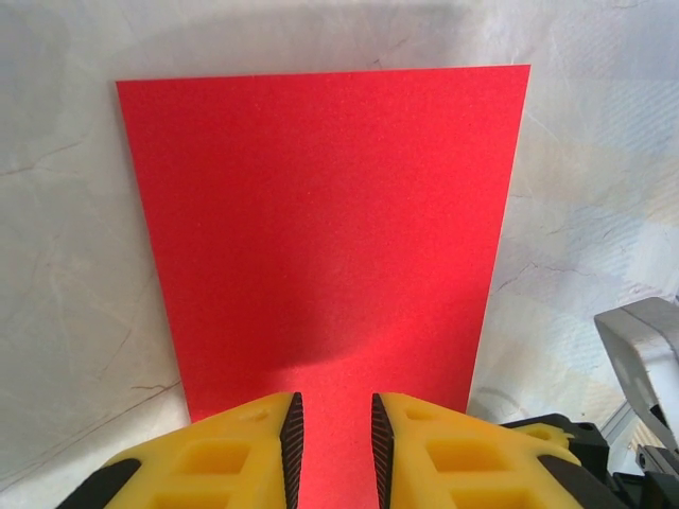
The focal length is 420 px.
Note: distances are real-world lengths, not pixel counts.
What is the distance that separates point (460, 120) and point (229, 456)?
111 mm

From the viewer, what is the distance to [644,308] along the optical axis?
0.148m

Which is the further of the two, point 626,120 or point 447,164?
point 626,120

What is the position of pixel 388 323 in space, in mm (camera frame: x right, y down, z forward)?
(18, 22, 135)

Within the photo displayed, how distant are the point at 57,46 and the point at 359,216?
0.073m

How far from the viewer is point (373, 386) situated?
141mm

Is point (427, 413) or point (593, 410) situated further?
point (593, 410)

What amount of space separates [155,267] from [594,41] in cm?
19.0

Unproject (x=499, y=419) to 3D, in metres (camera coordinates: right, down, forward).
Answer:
(0.095, 0.093, 0.236)

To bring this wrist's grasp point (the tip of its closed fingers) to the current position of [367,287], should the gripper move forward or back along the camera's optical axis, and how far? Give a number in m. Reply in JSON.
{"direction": "forward", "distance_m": 0.031}

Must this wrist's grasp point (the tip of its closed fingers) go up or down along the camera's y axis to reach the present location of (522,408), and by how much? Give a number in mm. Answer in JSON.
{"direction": "down", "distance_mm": 60}

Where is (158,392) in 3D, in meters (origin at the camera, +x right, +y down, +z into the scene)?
(-0.039, 0.031, 0.093)

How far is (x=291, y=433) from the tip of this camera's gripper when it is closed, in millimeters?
16

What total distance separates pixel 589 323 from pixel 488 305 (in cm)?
16.2

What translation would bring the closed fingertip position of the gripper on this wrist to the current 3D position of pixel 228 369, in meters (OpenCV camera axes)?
(-0.026, -0.007, 0.009)

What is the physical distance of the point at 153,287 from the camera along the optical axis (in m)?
0.084

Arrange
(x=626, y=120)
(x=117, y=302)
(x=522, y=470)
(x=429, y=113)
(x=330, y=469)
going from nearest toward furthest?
(x=522, y=470)
(x=117, y=302)
(x=429, y=113)
(x=330, y=469)
(x=626, y=120)

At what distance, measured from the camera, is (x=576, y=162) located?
0.639 ft

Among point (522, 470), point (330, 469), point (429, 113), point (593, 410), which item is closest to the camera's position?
point (522, 470)

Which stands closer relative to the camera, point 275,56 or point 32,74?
point 32,74

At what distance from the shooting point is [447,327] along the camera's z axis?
0.158m

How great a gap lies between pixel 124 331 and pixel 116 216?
0.024m

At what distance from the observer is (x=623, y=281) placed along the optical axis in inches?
12.41

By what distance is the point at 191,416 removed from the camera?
0.100 m

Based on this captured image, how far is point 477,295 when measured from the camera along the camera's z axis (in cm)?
16.4

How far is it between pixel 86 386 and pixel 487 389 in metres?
0.187

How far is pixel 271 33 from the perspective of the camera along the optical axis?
8.3 cm
